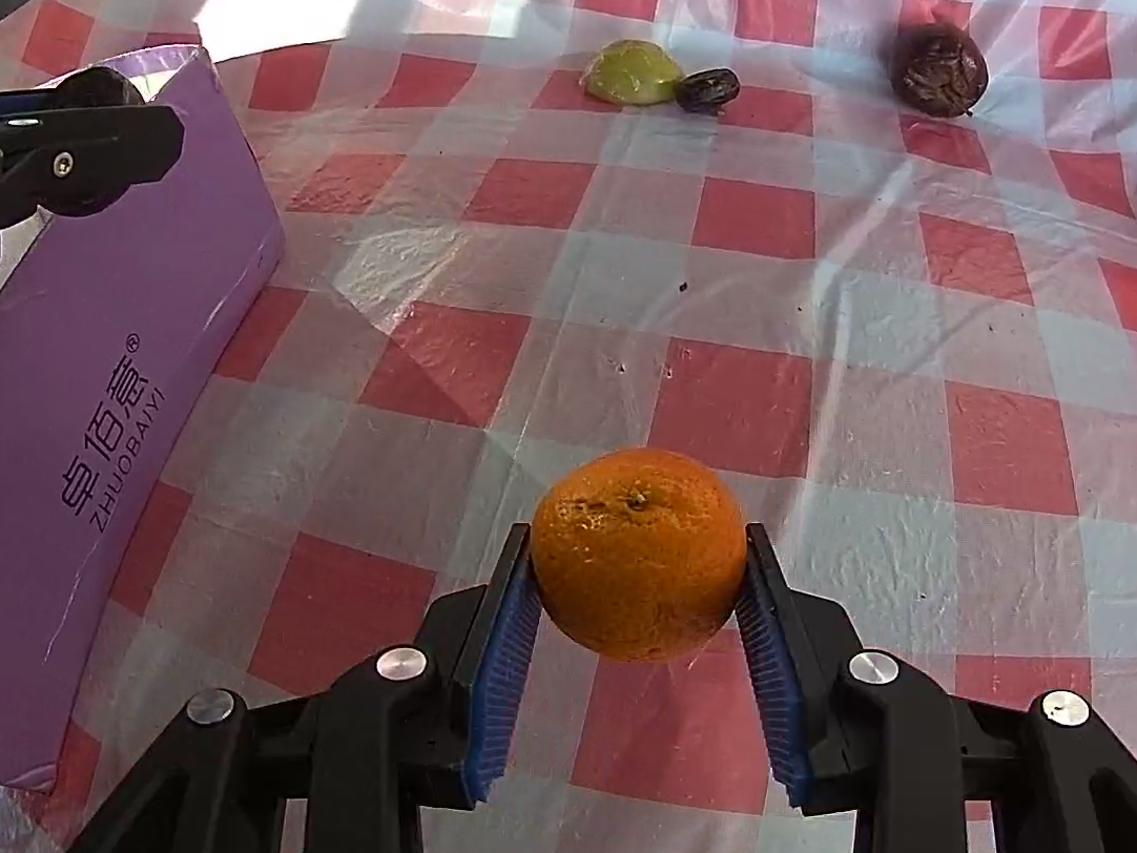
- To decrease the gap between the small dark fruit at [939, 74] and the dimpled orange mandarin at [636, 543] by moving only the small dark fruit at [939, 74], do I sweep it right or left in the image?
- left
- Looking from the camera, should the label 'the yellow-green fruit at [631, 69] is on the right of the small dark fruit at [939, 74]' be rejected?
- yes
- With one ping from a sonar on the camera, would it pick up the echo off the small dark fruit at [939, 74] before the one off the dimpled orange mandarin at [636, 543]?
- no
